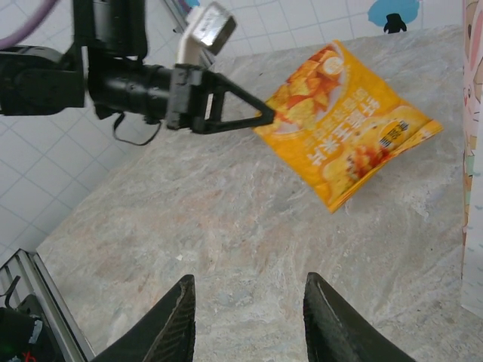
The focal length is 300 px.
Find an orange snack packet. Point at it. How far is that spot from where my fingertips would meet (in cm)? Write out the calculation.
Where the fingertips would meet: pixel (250, 289), depth ≈ 9.5 cm
Orange snack packet: pixel (341, 124), depth ≈ 30.3 cm
Forward = object depth - fingertip depth = 30.3 - 9.5 = 20.8 cm
Right of the fingertips ≈ 9.8 cm
Down from the fingertips ≈ -9.4 cm
Total distance = √(forward² + right² + down²) = √(20.8² + 9.8² + (-9.4)²) = 24.8 cm
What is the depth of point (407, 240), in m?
0.292
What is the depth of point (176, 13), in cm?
84.2
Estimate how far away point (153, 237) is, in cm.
48.9
